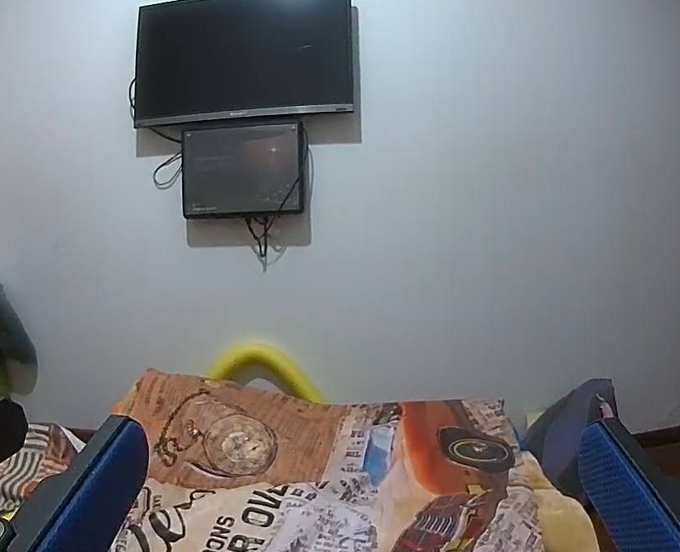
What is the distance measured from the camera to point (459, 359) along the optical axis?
1.689m

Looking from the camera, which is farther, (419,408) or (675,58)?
(675,58)

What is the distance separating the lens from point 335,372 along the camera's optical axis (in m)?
1.701

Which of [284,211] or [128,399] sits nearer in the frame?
[128,399]

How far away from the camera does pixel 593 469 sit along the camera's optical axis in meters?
0.114

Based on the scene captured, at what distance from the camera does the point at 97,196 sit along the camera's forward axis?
5.368 ft

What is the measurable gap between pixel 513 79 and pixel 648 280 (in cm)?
87.9

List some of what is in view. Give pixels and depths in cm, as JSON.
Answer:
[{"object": "dark wall-mounted television", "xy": [244, 55], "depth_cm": 150.8}, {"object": "smaller screen", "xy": [244, 168], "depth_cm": 154.9}]

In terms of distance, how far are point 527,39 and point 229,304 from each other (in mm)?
1363

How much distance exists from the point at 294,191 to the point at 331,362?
0.578 meters

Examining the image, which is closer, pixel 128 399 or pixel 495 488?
pixel 495 488

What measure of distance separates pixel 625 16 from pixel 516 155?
754 millimetres

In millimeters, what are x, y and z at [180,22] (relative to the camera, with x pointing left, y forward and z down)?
(535, 1492, -838)

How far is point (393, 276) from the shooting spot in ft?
5.434

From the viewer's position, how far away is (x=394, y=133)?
1.598 m

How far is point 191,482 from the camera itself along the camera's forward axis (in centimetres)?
73.2

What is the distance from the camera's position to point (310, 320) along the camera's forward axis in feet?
5.508

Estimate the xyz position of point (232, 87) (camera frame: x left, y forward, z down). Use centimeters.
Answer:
(34.4, 152.1, -59.7)
